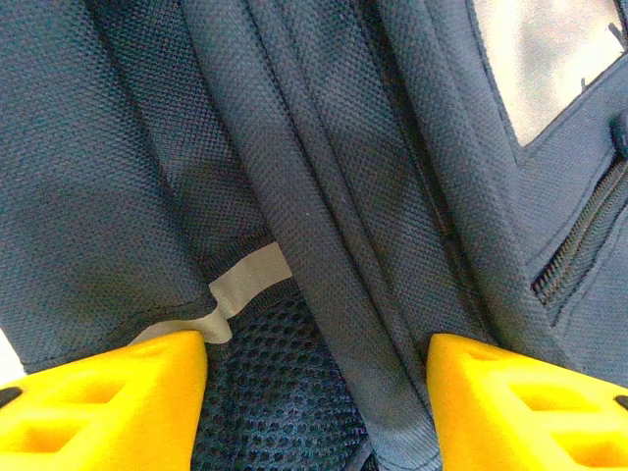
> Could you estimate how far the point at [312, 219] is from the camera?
0.081 m.
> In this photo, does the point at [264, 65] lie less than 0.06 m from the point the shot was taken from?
No.
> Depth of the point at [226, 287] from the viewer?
0.093 m.
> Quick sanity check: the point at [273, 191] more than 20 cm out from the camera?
No.
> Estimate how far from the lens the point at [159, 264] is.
0.080 m.
